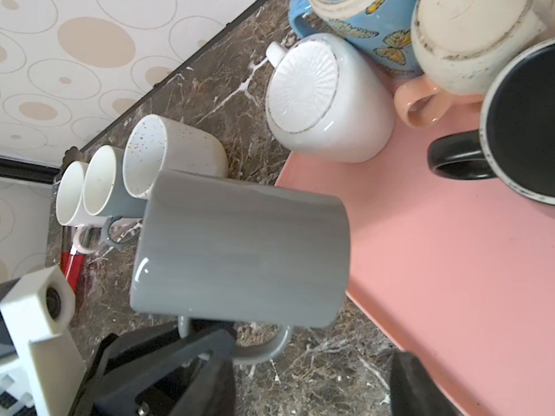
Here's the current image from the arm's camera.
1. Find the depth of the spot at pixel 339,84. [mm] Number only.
266
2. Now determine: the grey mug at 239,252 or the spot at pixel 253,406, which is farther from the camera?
spot at pixel 253,406
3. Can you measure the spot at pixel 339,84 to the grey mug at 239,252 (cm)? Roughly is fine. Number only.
14
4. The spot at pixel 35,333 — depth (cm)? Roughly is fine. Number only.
23
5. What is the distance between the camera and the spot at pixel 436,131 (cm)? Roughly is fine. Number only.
30
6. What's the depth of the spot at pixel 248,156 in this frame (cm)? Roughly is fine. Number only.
46
